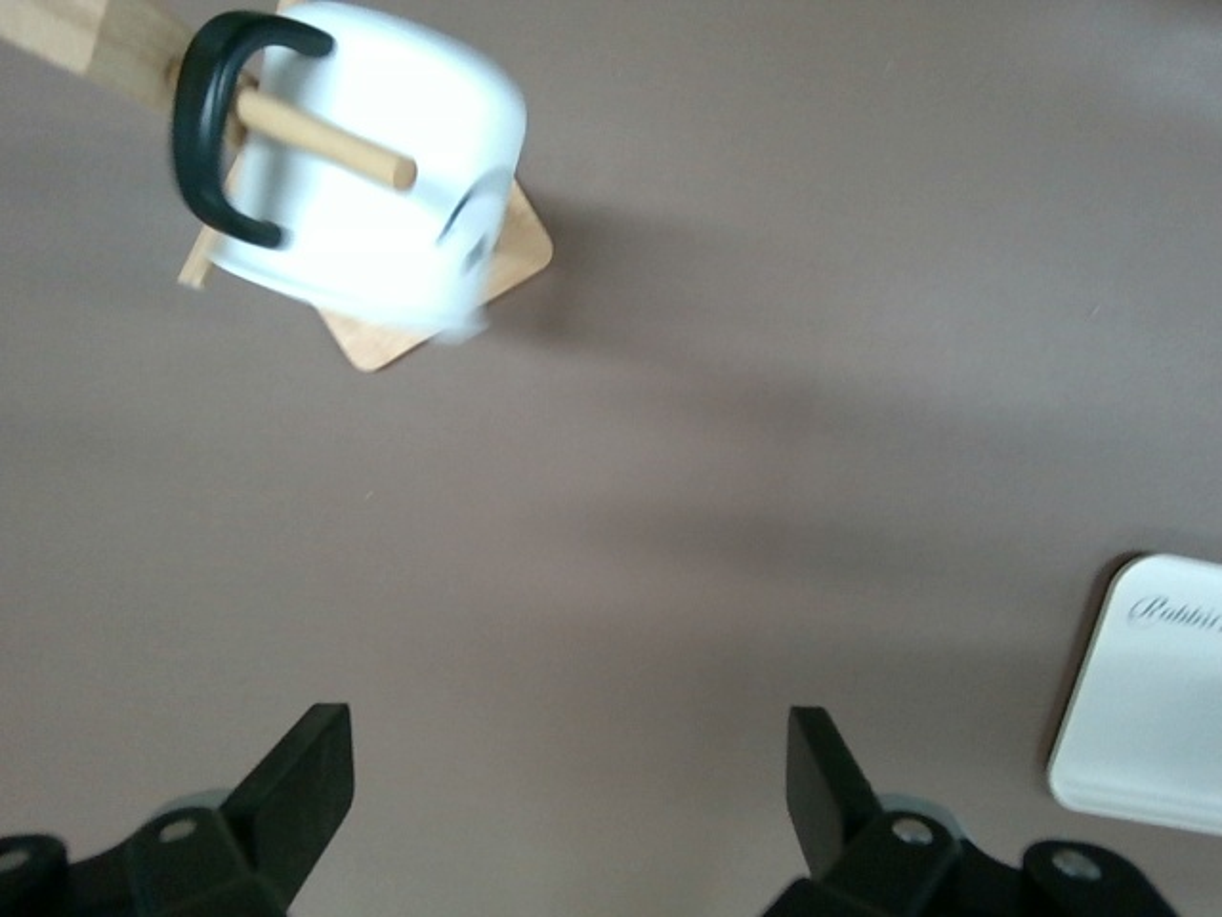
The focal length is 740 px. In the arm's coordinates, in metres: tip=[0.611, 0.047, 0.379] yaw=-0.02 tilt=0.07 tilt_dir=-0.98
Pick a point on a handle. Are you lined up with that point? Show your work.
Handle: pixel (222, 46)
Where the gripper would land: (581, 474)
Gap right in the picture ≈ -0.091 m
Gap up in the picture ≈ 0.170 m
Picture right, in the arm's axes = (cos(yaw), sin(yaw)) = (cos(-0.02), sin(-0.02)) = (1.000, -0.020)
Picture up, in the arm's axes = (-sin(yaw), cos(yaw)) = (0.020, 1.000)
Move = gap right × picture right + gap up × picture up = -0.091 × (1.000, -0.020) + 0.170 × (0.020, 1.000) = (-0.088, 0.172) m
Target = tip + move = (0.611, 0.047) + (-0.088, 0.172) = (0.523, 0.219) m
Distance to move = √((-0.088)² + 0.172²) = 0.193 m
Lined up (within 0.02 m)? 0.193 ≥ 0.02, so no
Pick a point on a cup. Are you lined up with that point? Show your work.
Cup: pixel (346, 243)
Where the gripper would land: (581, 474)
Gap right in the picture ≈ -0.068 m
Gap up in the picture ≈ 0.122 m
Picture right, in the arm's axes = (cos(yaw), sin(yaw)) = (cos(-0.02), sin(-0.02)) = (1.000, -0.020)
Picture up, in the arm's axes = (-sin(yaw), cos(yaw)) = (0.020, 1.000)
Move = gap right × picture right + gap up × picture up = -0.068 × (1.000, -0.020) + 0.122 × (0.020, 1.000) = (-0.066, 0.123) m
Target = tip + move = (0.611, 0.047) + (-0.066, 0.123) = (0.545, 0.170) m
Distance to move = √((-0.066)² + 0.123²) = 0.140 m
Lined up (within 0.02 m)? 0.140 ≥ 0.02, so no
